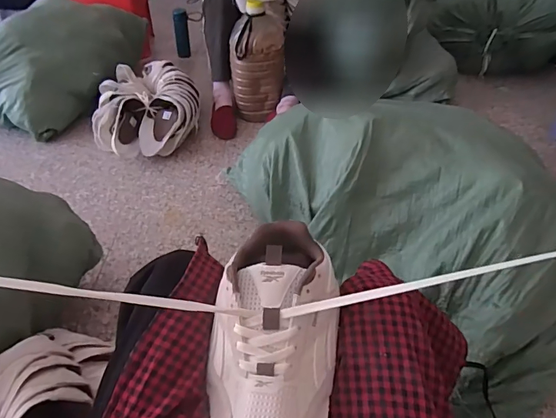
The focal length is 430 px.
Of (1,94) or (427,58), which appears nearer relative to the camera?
(1,94)

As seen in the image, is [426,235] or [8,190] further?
[426,235]

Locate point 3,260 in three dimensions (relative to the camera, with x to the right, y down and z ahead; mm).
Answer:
(-432, 81, 653)

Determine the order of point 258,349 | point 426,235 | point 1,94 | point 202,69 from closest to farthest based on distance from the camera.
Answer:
point 258,349 < point 426,235 < point 1,94 < point 202,69

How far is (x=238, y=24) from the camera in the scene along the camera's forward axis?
4.553 feet

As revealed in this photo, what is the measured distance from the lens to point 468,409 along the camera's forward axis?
29.73 inches

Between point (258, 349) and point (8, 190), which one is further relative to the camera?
point (8, 190)

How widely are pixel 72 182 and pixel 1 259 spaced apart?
0.683 metres

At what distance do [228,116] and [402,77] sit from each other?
636mm

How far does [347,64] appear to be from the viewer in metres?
1.481

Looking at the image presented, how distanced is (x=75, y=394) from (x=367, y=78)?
1254 mm

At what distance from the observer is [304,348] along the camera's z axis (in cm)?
38.4

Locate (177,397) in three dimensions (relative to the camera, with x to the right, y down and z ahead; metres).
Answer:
(-0.090, 0.166, 0.380)

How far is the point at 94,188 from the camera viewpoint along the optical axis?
4.122 ft

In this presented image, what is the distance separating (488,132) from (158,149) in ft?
3.025

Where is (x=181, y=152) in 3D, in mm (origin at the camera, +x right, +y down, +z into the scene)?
(-323, -191, 1415)

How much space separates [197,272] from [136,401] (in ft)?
0.430

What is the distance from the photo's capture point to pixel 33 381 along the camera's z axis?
1.859 feet

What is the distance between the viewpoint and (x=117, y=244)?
3.588ft

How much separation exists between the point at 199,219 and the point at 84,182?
409 millimetres

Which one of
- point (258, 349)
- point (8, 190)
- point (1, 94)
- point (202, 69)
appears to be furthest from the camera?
point (202, 69)

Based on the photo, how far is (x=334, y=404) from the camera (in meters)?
0.396

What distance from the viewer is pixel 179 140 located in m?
1.370
